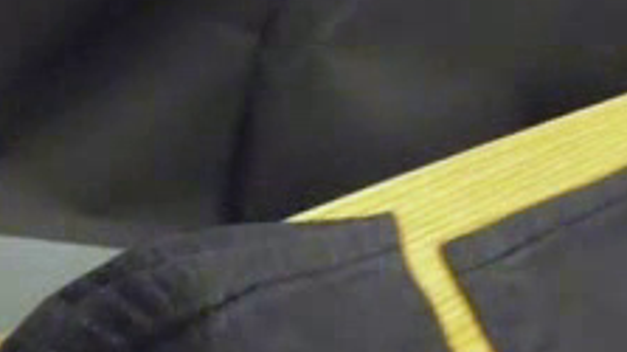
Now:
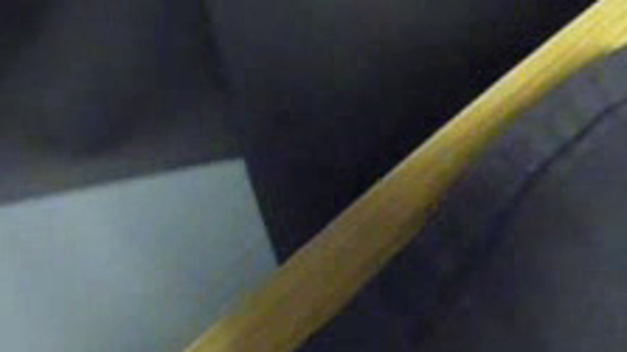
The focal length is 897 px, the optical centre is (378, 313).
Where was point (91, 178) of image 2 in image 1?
[76, 235]
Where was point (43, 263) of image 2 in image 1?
[12, 295]
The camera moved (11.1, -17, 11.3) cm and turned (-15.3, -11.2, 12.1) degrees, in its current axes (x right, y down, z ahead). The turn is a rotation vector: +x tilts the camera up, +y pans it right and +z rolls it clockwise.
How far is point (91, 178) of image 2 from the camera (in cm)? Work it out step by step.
In image 1: (76, 235)
Lens distortion: too large to triangulate
Estimated depth ≈ 97.4 cm
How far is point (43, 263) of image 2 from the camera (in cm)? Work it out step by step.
In image 1: (12, 295)
Lens distortion: too large to triangulate
Estimated depth ≈ 96.1 cm
